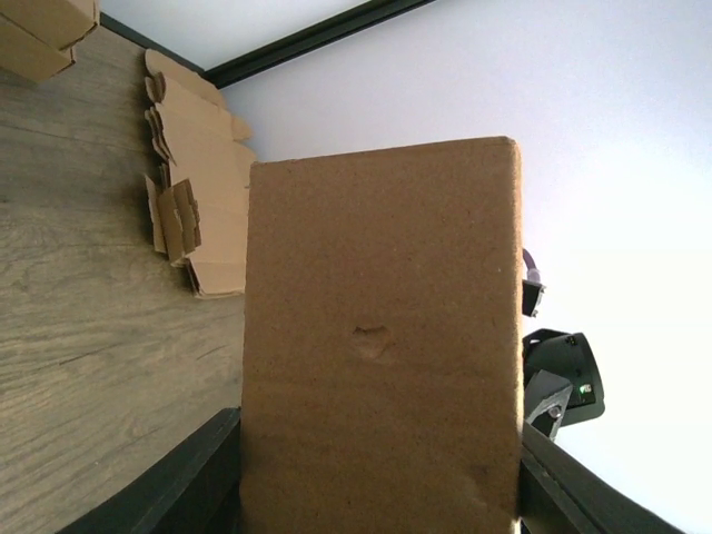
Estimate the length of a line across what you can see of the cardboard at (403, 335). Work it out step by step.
Actual size ~ 4.8 cm
Opposite edges: (245, 335), (520, 335)
Apparent size = 520 - 245 = 275 px
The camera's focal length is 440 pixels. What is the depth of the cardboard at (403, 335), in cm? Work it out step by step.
Depth = focal length * actual size / apparent size = 440 * 4.8 / 275 = 7.7 cm
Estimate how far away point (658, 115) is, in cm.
66.8
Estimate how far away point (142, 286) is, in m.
0.522
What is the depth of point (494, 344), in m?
0.069
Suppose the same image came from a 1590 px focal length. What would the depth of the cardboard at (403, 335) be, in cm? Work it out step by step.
Depth = focal length * actual size / apparent size = 1590 * 4.8 / 275 = 27.8 cm
